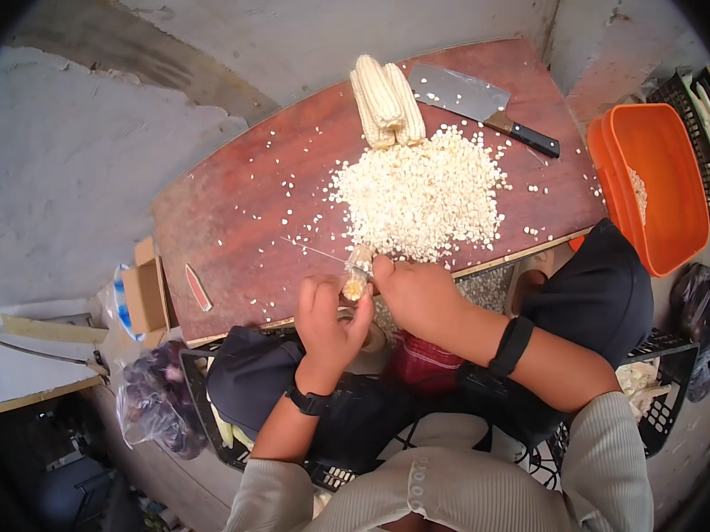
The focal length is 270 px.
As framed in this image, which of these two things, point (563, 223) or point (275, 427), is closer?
point (275, 427)

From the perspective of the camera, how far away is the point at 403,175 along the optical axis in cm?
38.8

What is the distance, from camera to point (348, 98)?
427 mm

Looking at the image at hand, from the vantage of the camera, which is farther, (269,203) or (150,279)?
(150,279)

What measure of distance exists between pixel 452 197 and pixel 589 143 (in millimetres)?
311

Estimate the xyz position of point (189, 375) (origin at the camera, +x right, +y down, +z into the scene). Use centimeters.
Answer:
(-50.1, 33.2, 66.6)

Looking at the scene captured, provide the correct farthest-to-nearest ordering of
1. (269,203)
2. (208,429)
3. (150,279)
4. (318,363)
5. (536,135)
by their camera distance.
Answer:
1. (150,279)
2. (208,429)
3. (269,203)
4. (536,135)
5. (318,363)

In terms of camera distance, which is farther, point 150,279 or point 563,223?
point 150,279

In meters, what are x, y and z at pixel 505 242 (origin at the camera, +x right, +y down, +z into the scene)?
(0.242, -0.038, 0.388)

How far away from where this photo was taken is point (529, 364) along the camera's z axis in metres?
0.22

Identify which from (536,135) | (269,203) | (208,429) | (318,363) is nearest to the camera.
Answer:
(318,363)

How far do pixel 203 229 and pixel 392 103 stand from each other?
458mm

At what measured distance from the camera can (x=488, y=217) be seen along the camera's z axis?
15.20 inches

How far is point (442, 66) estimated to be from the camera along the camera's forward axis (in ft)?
1.23

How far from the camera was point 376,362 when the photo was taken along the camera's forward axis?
0.78 meters

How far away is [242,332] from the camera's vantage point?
0.47 meters

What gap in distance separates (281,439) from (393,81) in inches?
21.92

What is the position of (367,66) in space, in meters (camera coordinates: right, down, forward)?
(0.020, -0.309, 0.337)

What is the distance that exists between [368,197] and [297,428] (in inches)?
13.94

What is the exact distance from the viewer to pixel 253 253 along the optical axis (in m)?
0.50

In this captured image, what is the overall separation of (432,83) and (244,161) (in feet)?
1.27

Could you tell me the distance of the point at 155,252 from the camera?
757mm

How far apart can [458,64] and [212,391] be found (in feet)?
2.29
